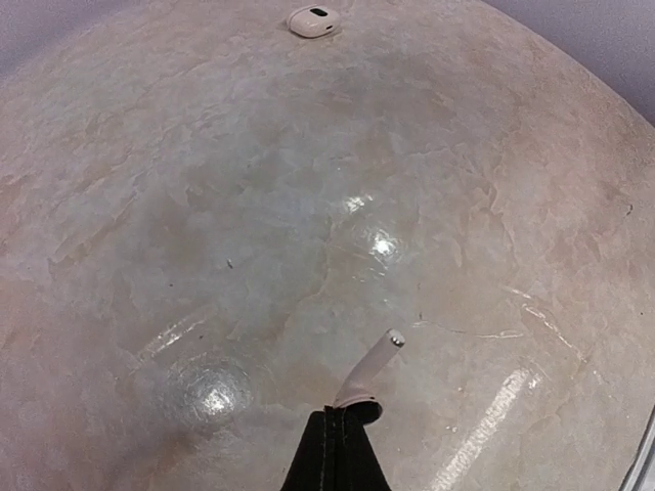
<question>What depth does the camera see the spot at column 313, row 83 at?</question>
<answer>roughly 290 millimeters</answer>
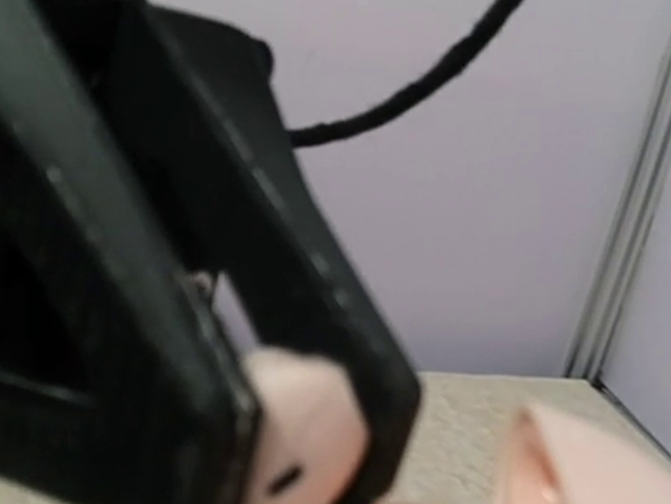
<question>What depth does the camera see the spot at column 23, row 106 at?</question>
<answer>roughly 82 millimeters</answer>
